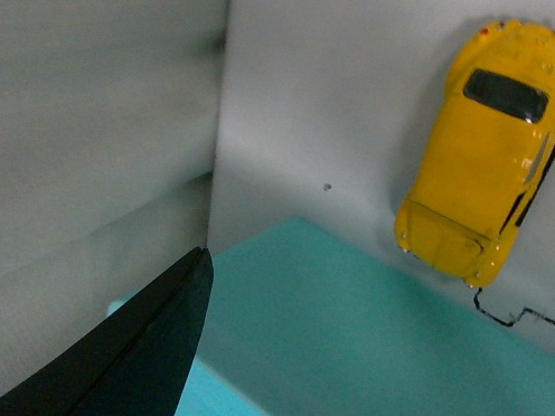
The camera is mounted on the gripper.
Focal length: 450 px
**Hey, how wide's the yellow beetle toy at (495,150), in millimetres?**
Somewhere near 40 millimetres.

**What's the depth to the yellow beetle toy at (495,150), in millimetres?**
I'd estimate 144 millimetres.

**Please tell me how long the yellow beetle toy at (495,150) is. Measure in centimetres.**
9.5 centimetres or so.

